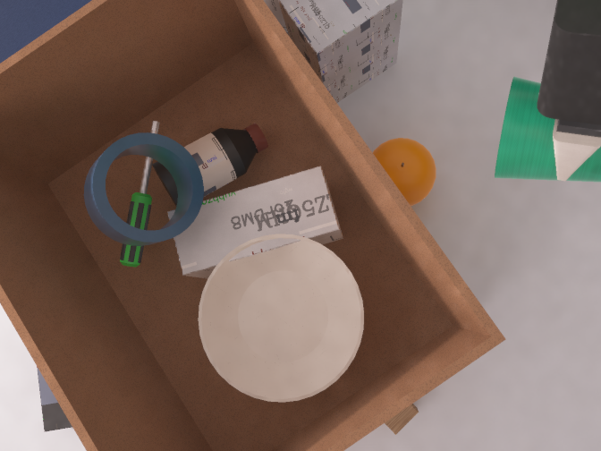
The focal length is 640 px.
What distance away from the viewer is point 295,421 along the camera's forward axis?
2.208 ft

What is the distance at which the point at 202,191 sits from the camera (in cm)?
58.0

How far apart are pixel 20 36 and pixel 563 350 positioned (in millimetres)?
923

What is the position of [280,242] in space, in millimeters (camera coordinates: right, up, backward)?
(-19, -17, -607)

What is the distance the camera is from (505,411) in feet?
2.144

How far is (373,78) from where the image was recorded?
709 mm

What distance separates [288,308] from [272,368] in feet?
0.193

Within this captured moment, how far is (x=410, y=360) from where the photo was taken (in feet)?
2.041

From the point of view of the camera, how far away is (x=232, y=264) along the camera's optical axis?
0.613m

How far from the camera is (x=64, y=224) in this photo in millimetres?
704

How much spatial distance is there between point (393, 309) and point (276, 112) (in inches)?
9.96

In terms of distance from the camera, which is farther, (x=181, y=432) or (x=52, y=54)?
(x=181, y=432)

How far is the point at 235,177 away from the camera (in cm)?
68.0

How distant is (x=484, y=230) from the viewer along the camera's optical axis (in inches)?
26.68

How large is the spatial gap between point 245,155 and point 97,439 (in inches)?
12.37

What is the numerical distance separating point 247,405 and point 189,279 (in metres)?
0.150

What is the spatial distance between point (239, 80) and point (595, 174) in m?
0.426

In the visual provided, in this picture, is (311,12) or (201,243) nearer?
(311,12)

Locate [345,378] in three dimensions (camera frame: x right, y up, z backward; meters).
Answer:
(0.048, -0.162, -0.672)

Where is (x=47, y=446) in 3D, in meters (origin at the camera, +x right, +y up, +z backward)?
(-0.275, -0.241, -0.702)
